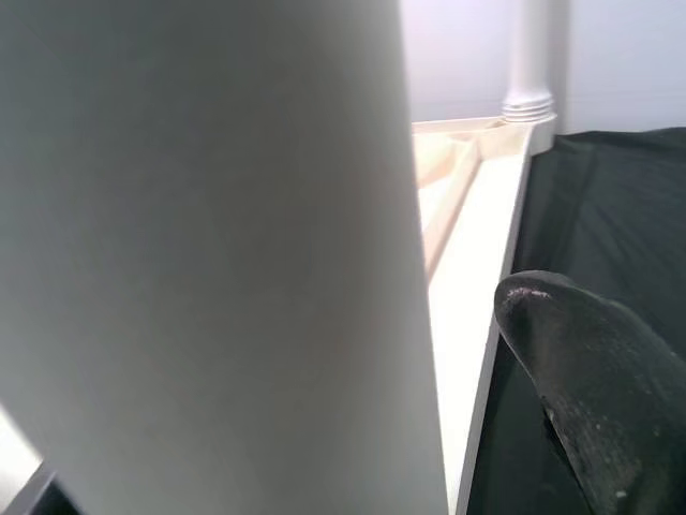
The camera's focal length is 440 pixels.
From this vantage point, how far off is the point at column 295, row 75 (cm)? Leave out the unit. 6.0
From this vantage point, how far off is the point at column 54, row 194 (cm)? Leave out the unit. 6.3
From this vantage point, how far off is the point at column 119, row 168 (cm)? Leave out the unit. 6.8
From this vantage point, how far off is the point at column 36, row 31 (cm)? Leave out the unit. 6.3
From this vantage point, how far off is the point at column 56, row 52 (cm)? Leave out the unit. 6.4
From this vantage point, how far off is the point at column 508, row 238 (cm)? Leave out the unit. 35.8
